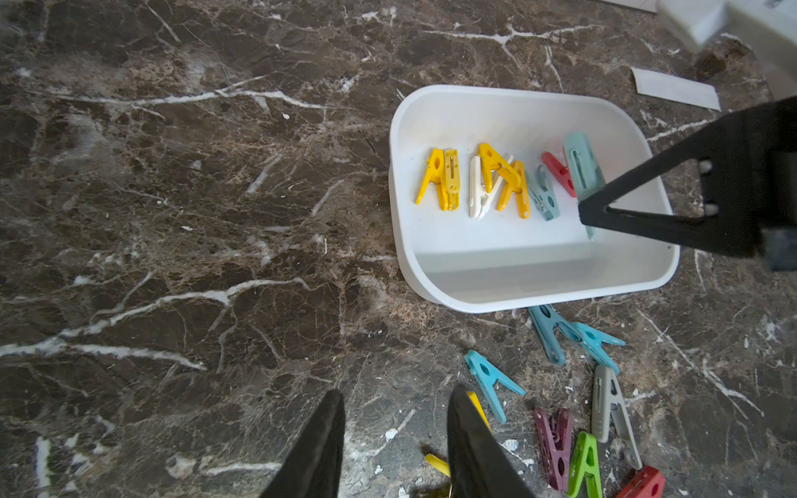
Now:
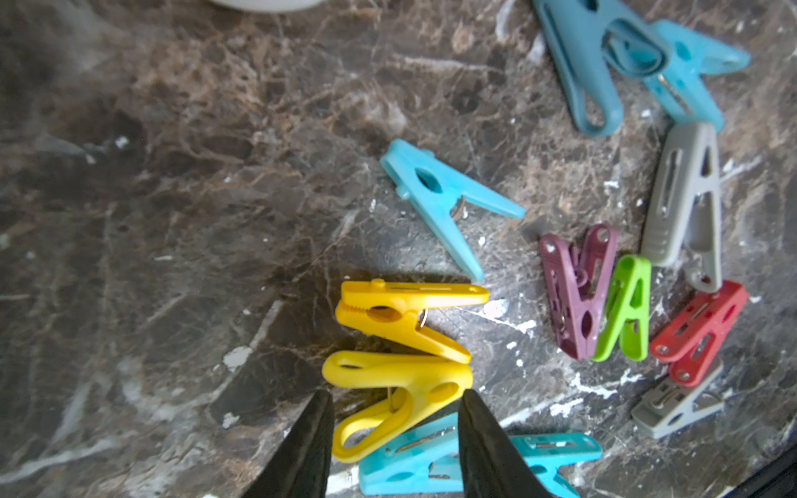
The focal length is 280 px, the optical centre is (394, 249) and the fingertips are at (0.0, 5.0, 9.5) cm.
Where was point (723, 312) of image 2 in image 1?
[651, 487]
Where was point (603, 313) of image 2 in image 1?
[571, 464]
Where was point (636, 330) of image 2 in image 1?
[594, 484]
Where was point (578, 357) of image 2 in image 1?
[558, 489]
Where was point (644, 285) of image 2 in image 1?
[593, 452]
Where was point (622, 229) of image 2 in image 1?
[578, 415]
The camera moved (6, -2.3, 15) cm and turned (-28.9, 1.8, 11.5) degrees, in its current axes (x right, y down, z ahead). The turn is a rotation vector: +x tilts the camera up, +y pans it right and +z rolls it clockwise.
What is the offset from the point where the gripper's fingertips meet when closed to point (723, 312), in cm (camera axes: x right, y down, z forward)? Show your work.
Same point in image 1: (651, 487)
Lens distortion: small
Corrected for the turn = (651, 487) rotated by (28.9, -1.8, -11.5) degrees = (609, 264)
Disparity in x = 609 - 723 = -114 px
Pixels from centre = 609 - 394 = 215 px
Depth = (focal length * move right - pixels from centre * move ahead) / disparity = (280 * 6 - 215 * 15) / (-114) = (1680 - 3225) / (-114) = -1545 / (-114) = 13.6 cm
Right of the camera ≈ 16.1 cm
Down from the camera ≈ 2.9 cm
From the fingertips = (right, down, depth) - fingertips = (16.1, 2.9, 13.6) - (0.0, 5.0, 9.5) = (16.1, -2.1, 4.1) cm
If I closed now, would that point be between the fingertips? no
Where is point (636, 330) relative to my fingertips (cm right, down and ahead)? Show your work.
Same point in image 1: (594, 484)
Lens distortion: small, but non-square pixels can throw off triangulation
Depth by eye ≈ 13.5 cm
Right of the camera ≈ 11.7 cm
Down from the camera ≈ 3.7 cm
From the fingertips = (right, down, depth) - fingertips = (11.7, 3.7, 13.5) - (0.0, 5.0, 9.5) = (11.7, -1.3, 4.0) cm
If I closed now, would that point be between the fingertips? no
